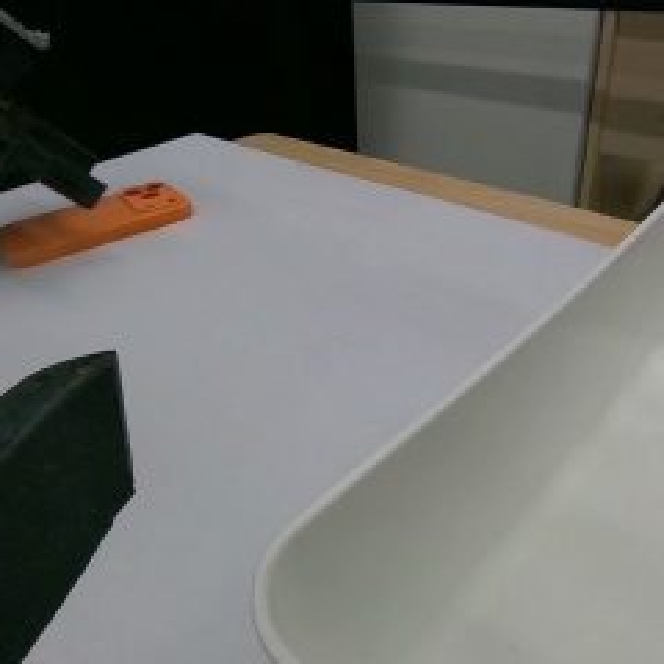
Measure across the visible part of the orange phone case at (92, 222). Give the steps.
Real span: about 14.5 cm
Edge pixels: (1, 250), (181, 196)
Span in pixels = sqrt((181 - 1)^2 + (250 - 196)^2) = 188 px
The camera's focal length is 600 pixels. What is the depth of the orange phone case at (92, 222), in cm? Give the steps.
Distance = focal length * real span / span in pixels = 600 * 14.5 / 188 = 46.3 cm
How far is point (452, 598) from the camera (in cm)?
20.3
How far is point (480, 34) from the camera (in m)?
1.489
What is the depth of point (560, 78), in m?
1.415
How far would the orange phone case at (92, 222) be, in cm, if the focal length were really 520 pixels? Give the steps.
Distance = focal length * real span / span in pixels = 520 * 14.5 / 188 = 40.1 cm
